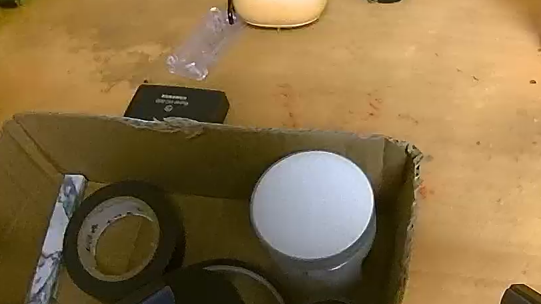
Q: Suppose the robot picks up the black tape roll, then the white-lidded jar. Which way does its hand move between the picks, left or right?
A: right
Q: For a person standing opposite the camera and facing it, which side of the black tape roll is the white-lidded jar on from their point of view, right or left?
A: left
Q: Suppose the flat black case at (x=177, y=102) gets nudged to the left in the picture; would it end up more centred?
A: no
